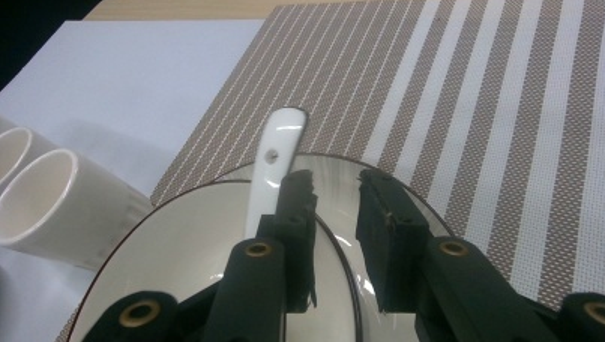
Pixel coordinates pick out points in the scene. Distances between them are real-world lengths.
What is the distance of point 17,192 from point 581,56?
35.5cm

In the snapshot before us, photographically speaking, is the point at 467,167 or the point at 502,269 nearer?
the point at 502,269

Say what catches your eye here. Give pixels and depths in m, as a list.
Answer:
- small white ceramic bowl (213, 270): 0.159 m
- striped placemat (497, 107): 0.195 m
- white ceramic spoon (278, 155): 0.119 m

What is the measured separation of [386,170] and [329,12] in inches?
7.04

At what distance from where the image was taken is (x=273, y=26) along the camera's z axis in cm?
31.9

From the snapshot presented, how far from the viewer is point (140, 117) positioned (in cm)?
31.7

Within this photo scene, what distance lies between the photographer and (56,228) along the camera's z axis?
7.01 inches

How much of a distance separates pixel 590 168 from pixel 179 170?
0.857 feet

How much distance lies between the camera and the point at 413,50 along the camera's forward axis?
24.1 centimetres

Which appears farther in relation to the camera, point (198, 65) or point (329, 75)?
point (198, 65)

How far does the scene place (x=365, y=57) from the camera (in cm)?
25.4

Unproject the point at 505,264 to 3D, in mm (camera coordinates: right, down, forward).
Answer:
(96, 44, 152)

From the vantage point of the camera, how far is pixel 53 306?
0.766ft

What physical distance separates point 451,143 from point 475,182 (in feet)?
0.094

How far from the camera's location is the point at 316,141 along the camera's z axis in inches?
8.98

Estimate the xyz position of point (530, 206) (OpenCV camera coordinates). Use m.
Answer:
(0.114, 0.018, 0.161)

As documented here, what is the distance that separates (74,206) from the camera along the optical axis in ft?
0.596
